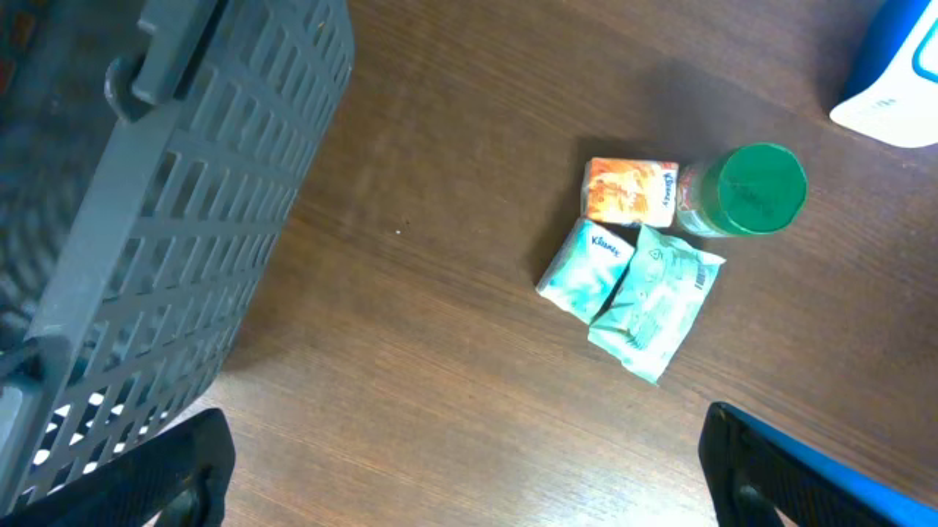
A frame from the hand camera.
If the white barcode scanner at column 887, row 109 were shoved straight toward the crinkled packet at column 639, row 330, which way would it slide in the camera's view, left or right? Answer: Left
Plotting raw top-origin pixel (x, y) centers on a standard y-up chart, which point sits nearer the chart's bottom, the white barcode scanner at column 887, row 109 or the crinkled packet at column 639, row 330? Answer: The white barcode scanner
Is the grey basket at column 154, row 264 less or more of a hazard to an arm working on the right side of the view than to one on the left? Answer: Less
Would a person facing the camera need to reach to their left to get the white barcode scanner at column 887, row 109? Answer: Yes
